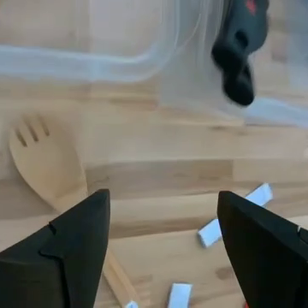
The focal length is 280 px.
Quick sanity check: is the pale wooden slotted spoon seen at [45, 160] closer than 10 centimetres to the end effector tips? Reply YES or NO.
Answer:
NO
